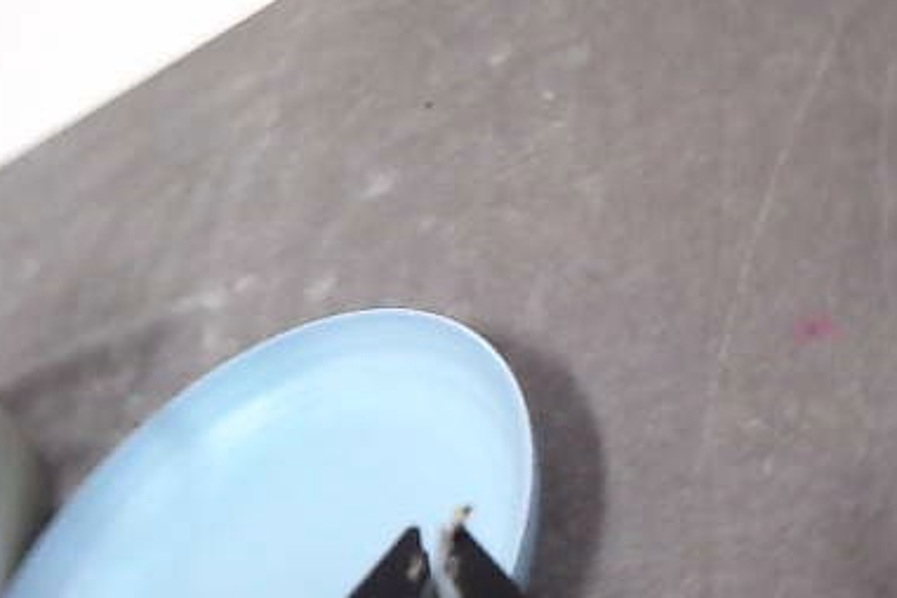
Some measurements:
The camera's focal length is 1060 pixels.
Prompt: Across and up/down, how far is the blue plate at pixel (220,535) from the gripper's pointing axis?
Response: Left 2.8 in; down 4.4 in

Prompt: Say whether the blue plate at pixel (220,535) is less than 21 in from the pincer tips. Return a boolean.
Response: True

